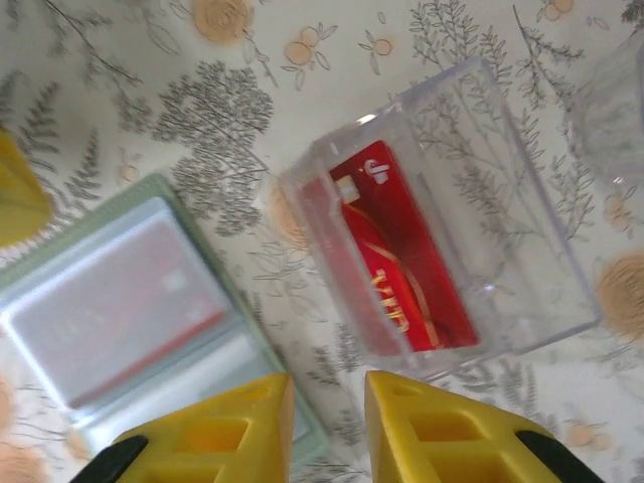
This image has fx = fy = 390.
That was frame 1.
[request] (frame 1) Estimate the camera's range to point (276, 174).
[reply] The z-distance from the camera to point (276, 174) is 195 mm.
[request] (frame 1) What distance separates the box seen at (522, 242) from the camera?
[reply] The box seen at (522, 242) sits 197 mm from the camera.
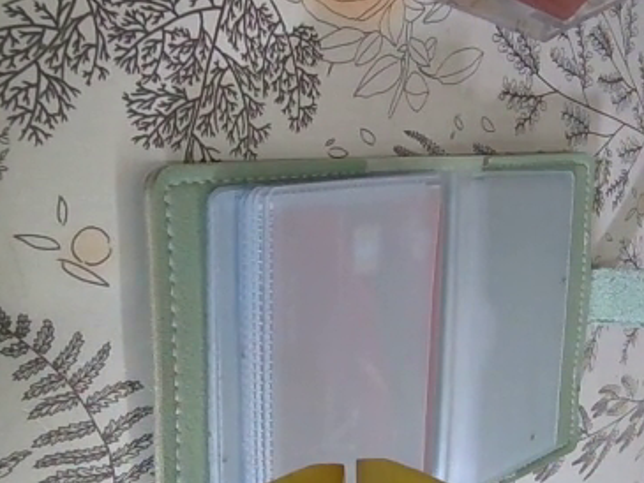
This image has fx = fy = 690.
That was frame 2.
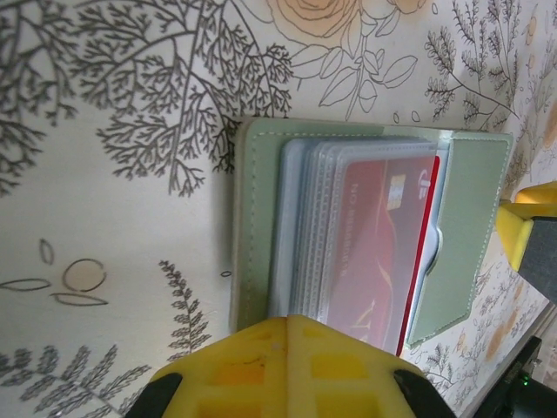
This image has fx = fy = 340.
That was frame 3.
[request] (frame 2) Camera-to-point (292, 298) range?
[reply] Relative to the camera, point (292, 298) sits at a depth of 142 mm.
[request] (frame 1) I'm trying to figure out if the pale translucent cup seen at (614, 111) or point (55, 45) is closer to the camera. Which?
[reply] The pale translucent cup seen at (614, 111) and point (55, 45) differ in depth, and the closer of them is the pale translucent cup seen at (614, 111).
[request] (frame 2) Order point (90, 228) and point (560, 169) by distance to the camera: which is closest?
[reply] When point (90, 228) and point (560, 169) are compared by distance to the camera, the closer is point (90, 228).
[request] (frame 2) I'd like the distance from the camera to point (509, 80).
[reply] The distance between the lens and point (509, 80) is 201 mm.
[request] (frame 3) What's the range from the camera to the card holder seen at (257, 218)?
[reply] Along the camera's viewing axis, the card holder seen at (257, 218) is 82 mm out.
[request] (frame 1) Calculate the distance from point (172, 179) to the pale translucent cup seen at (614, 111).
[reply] The pale translucent cup seen at (614, 111) lies at a distance from point (172, 179) of about 201 mm.
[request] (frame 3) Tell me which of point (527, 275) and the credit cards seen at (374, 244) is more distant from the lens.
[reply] Ranking point (527, 275) and the credit cards seen at (374, 244) by depth, the farther comes out as point (527, 275).
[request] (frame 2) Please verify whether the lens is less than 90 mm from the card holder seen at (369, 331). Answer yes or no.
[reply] No.
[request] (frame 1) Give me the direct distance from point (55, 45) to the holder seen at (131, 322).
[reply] Going straight from point (55, 45) to the holder seen at (131, 322) covers 141 mm.
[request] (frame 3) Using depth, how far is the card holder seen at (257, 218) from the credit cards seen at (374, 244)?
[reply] The segment joining the card holder seen at (257, 218) and the credit cards seen at (374, 244) has a length of 38 mm.
